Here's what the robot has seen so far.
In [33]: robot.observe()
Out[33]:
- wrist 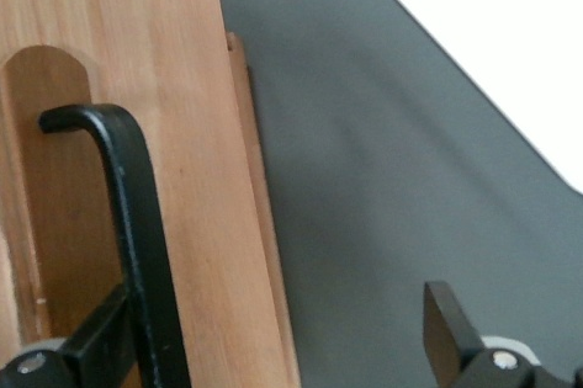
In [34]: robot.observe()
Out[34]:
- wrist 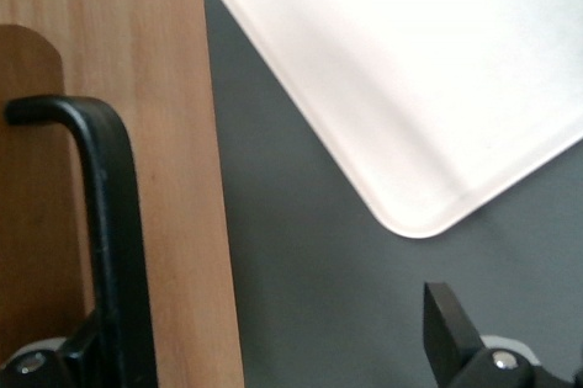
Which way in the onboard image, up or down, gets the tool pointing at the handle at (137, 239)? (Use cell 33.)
Move up in the image.
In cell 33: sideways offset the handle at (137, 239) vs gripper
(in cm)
That's 3.5 centimetres left.
